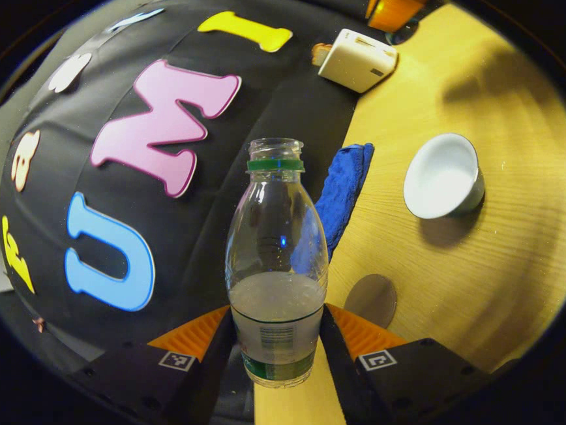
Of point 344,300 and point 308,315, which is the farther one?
point 344,300

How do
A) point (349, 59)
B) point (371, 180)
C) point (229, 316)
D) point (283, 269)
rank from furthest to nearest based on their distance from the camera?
point (349, 59), point (371, 180), point (229, 316), point (283, 269)

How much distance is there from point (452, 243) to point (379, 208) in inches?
5.12

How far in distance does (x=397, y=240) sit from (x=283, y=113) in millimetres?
432

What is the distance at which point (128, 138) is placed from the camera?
1.228ft

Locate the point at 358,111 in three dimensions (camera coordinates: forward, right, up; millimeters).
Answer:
(492, 208, 313)

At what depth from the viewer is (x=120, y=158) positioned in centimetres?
37.7

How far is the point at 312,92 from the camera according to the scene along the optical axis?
0.48 m

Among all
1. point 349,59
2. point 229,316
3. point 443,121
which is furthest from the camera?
point 349,59

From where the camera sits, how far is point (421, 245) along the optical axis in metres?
0.15

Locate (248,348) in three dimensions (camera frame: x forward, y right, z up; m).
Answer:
(0.106, -0.021, -0.098)

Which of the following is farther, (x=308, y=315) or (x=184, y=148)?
(x=184, y=148)

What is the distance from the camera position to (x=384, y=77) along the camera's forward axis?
391 millimetres

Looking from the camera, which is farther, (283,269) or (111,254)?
(111,254)

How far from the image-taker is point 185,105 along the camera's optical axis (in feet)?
1.31

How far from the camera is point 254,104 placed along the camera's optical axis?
1.465ft

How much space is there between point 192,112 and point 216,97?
2.83 inches

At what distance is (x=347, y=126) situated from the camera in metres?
0.52

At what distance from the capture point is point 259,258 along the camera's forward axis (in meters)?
0.10

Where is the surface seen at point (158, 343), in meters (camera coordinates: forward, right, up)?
(0.070, -0.060, -0.074)

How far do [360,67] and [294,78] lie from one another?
184 mm

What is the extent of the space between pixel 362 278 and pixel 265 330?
151 millimetres

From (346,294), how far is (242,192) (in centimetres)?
33.5
